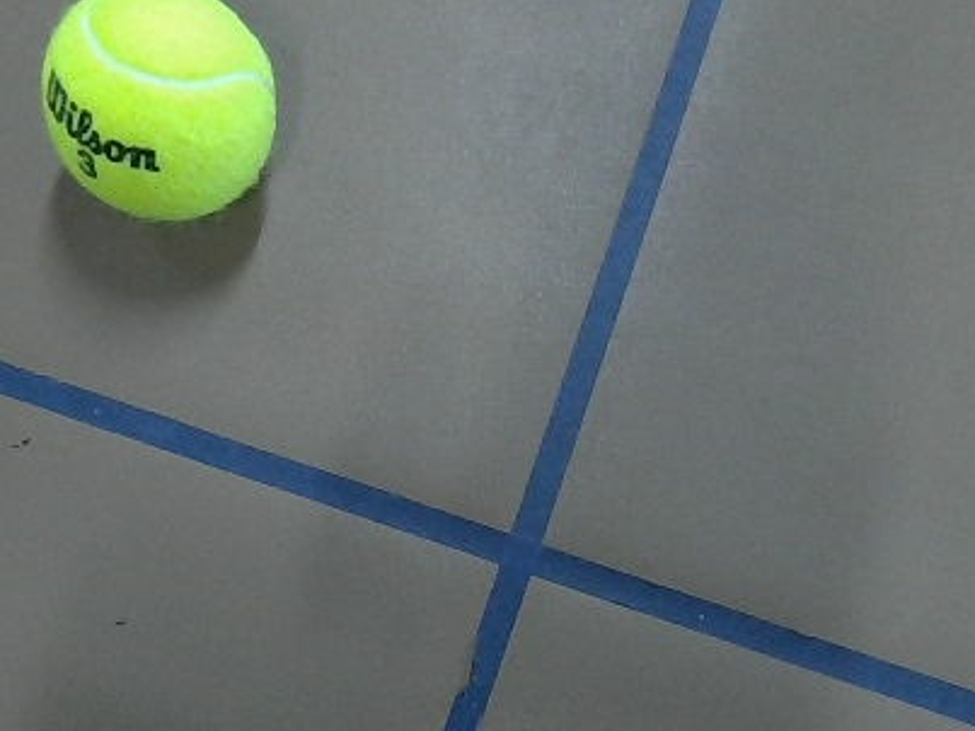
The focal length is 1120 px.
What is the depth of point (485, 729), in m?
0.340
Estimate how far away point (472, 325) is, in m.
0.359
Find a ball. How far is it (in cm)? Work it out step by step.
Pixel: (160, 81)
Edges: (44, 99), (274, 99)
Apparent size = 274 - 44 = 230 px
Real size ≈ 6.4 cm
Distance = focal length · real size / apparent size = 1120 · 6.4 / 230 = 31.2 cm
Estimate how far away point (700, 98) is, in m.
0.372
